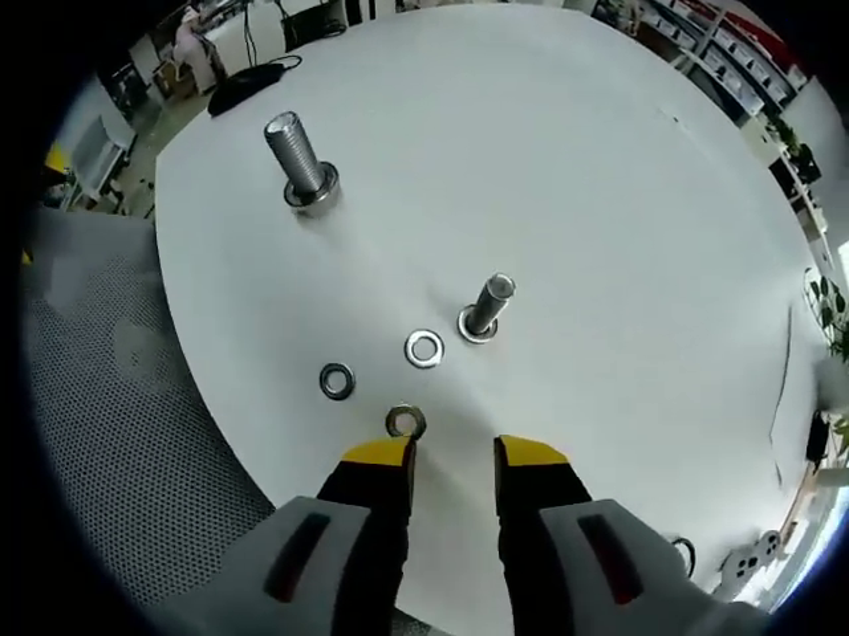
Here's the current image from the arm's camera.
grip width for the small metal washer at pixel (x=422, y=334): 2 centimeters
